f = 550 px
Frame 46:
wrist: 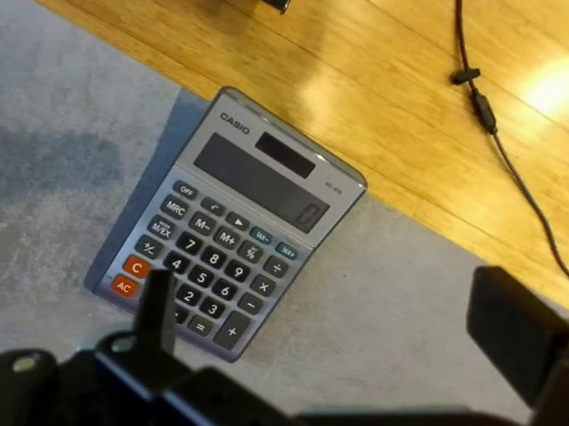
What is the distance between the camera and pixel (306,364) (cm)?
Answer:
38
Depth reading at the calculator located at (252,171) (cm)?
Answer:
32
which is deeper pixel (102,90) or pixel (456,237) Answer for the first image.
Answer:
pixel (456,237)
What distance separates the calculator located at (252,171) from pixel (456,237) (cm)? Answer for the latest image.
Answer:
16
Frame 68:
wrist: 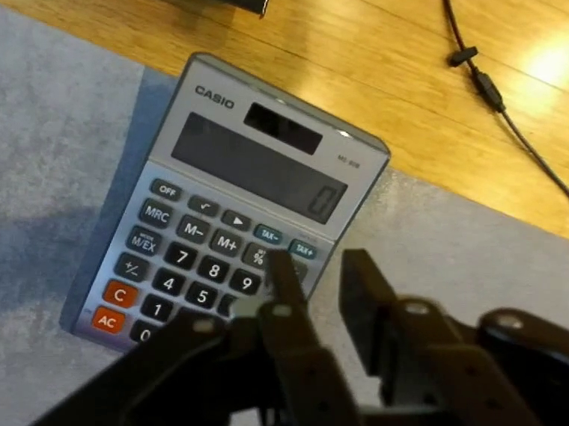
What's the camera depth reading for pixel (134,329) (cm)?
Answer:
26
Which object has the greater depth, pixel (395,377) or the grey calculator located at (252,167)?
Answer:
grey calculator located at (252,167)
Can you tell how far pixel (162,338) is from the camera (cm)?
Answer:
11
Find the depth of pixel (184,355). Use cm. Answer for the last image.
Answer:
11
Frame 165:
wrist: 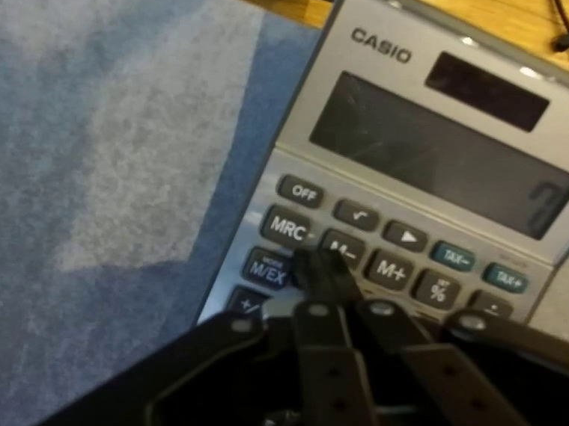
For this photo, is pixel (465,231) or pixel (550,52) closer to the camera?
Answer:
pixel (465,231)
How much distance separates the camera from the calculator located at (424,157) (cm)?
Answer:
18
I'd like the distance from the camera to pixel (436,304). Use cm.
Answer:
18
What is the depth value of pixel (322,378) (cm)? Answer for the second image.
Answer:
10
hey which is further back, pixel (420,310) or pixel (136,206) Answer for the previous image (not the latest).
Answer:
pixel (136,206)
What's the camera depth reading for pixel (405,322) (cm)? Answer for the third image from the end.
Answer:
39
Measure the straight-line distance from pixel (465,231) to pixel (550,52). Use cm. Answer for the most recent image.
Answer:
103
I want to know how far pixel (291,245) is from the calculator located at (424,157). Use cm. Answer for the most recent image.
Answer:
5
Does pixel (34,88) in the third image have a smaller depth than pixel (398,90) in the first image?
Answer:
Yes.
